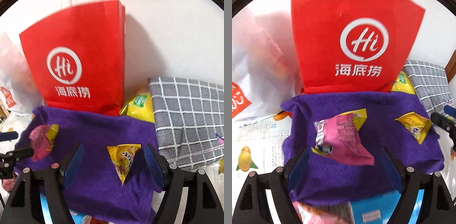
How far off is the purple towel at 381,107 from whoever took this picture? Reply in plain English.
The camera is 26 centimetres from the purple towel at 381,107.
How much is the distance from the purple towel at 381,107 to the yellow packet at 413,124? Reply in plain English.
Straight line: 9 centimetres.
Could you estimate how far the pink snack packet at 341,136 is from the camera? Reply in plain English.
It's roughly 15 centimetres from the lens.
